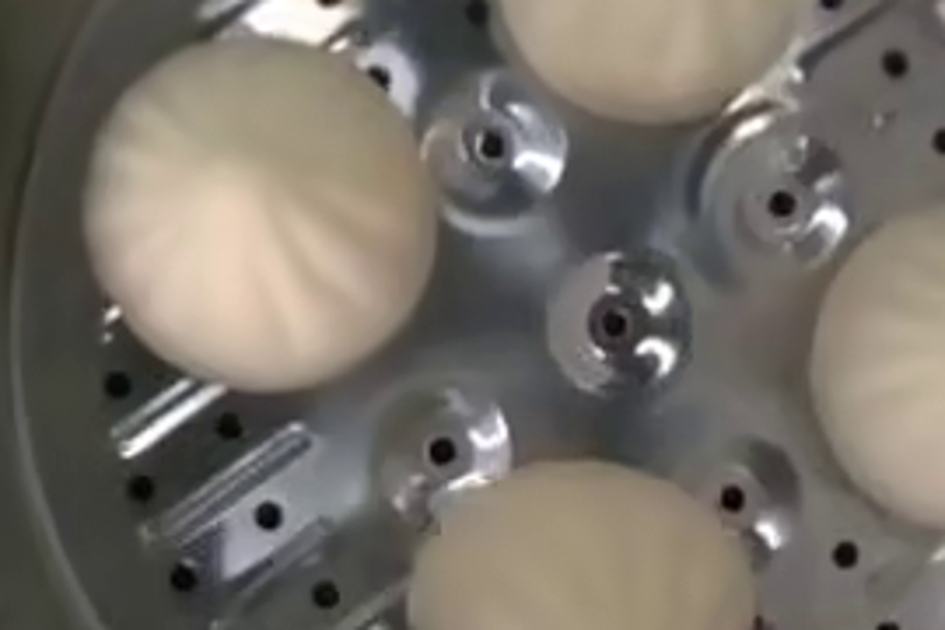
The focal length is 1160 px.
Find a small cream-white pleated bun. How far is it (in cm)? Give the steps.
Location: (260, 190)
Endpoints: (85, 215), (435, 215)
Apparent span = 435 - 85 = 350 px
Real span ≈ 7.3 cm
Depth = focal length * real span / apparent span = 1160 * 7.3 / 350 = 24.2 cm
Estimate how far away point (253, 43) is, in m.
0.246
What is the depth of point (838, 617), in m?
0.285
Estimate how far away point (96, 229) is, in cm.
24.1
